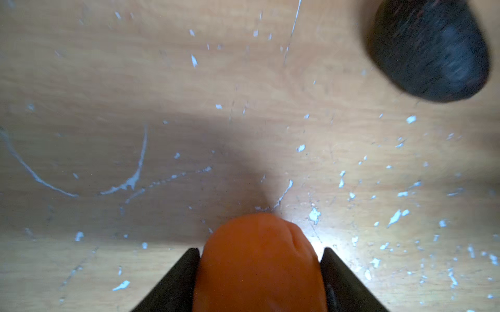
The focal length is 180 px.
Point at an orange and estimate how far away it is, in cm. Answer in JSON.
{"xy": [259, 271], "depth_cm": 7.0}
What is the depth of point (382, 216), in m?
0.15
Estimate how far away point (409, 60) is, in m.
0.12
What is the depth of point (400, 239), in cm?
14.9
